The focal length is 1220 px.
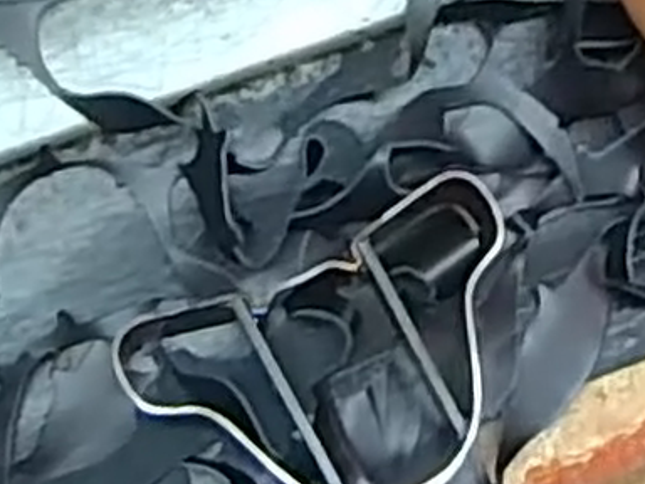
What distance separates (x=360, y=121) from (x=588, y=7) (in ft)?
0.30

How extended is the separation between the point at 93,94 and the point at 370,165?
9.9 cm

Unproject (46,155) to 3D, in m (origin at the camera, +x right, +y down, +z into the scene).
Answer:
(-0.097, -0.030, 0.434)

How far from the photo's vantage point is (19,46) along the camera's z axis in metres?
0.41

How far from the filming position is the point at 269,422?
42.1cm

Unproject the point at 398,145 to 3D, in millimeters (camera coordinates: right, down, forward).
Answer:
(27, -34, 437)

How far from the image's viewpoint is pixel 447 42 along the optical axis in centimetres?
46.2

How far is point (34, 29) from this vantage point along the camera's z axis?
40.7cm

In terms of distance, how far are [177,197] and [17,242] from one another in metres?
0.06

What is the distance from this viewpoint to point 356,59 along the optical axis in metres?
0.45

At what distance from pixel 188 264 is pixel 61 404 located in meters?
0.07

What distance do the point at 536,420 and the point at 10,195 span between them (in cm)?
20.5

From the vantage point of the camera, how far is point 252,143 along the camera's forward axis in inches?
17.66

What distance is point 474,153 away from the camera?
0.46 m

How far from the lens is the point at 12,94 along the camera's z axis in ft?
1.34

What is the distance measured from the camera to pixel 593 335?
1.460 feet

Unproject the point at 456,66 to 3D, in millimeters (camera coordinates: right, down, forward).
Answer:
(50, -65, 460)
